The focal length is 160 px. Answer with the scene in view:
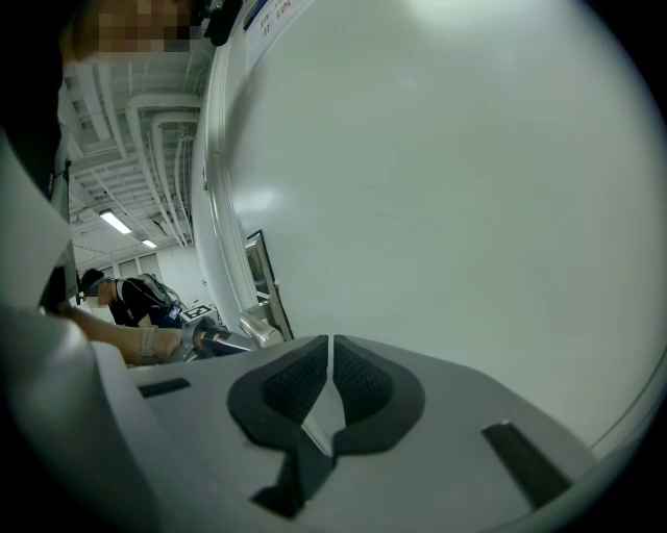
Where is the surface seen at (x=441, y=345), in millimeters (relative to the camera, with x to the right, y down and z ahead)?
(76, 58, 92)

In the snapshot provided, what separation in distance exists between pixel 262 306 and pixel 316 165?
224 millimetres

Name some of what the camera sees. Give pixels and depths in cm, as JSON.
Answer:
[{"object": "white door", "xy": [448, 188], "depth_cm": 7.1}]

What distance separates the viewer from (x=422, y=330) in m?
0.101

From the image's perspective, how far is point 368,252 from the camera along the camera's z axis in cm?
11.8

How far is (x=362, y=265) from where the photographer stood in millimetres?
125

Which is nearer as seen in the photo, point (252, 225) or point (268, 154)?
point (268, 154)

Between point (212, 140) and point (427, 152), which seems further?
point (212, 140)

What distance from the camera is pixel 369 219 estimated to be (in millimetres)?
110

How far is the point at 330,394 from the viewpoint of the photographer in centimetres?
22.8

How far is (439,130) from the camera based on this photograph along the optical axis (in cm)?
6.2

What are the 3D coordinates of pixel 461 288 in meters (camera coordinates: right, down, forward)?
(0.076, 0.015, 0.079)

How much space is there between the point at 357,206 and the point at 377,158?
3.7 cm

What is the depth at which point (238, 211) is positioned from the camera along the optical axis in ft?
0.919

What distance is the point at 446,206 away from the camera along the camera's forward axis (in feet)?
0.243

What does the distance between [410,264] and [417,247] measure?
0.013 meters

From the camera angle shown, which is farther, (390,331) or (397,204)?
(390,331)
